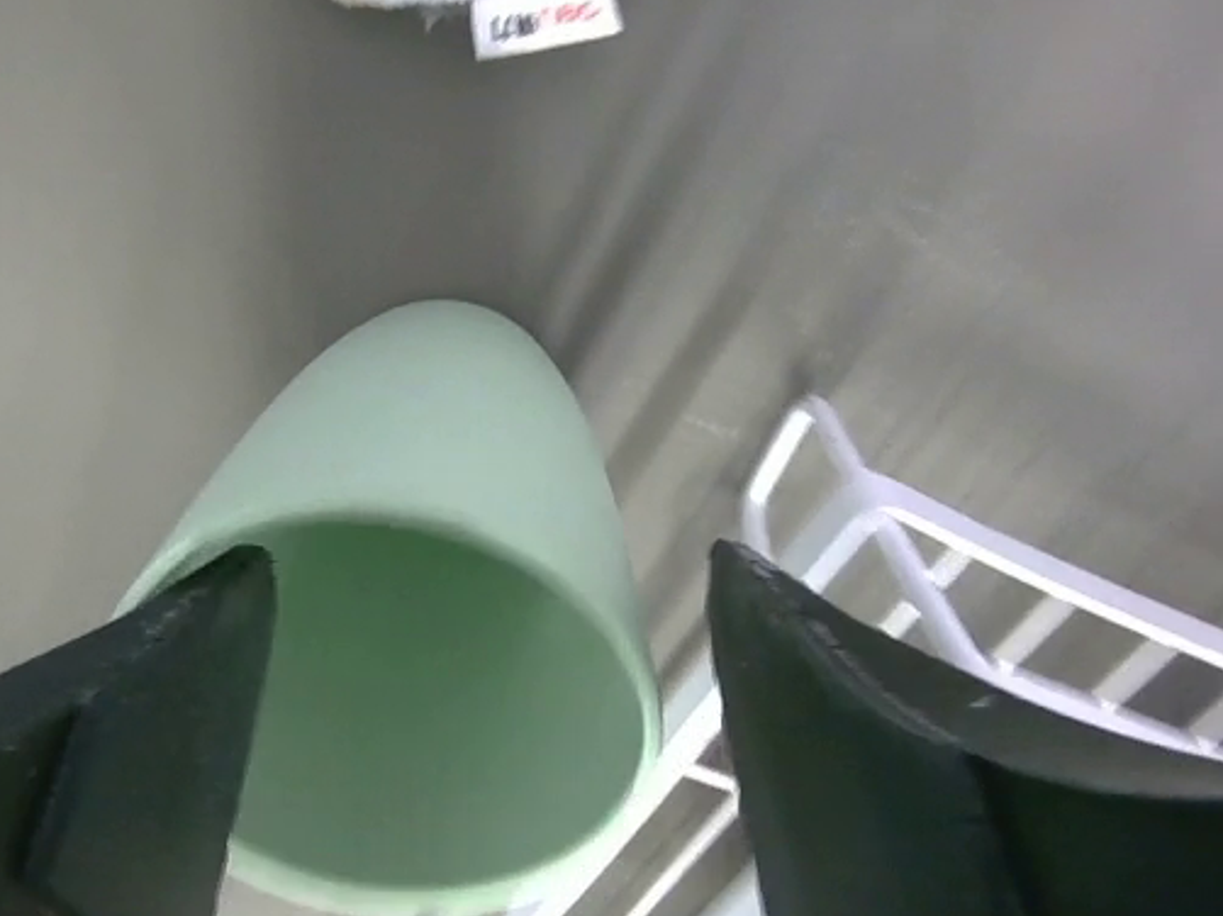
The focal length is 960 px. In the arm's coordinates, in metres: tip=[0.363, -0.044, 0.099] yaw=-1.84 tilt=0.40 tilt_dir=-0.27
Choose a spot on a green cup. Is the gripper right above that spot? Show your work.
Green cup: pixel (459, 717)
Going straight down, the gripper lands at: (490, 373)
Error right in the image ≈ -0.006 m
Error up in the image ≈ -0.042 m
Image right, in the arm's axes = (cos(yaw), sin(yaw)) = (cos(-1.84), sin(-1.84)) = (-0.266, -0.964)
Image up, in the arm's axes = (-sin(yaw), cos(yaw)) = (0.964, -0.266)
Move = error right × image right + error up × image up = -0.006 × (-0.266, -0.964) + (-0.042) × (0.964, -0.266) = (-0.039, 0.017) m
Target = tip + move = (0.363, -0.044) + (-0.039, 0.017) = (0.324, -0.027) m
Length of the move = √((-0.039)² + 0.017²) = 0.043 m
Lined up (within 0.02 m)? 0.043 ≥ 0.02, so no
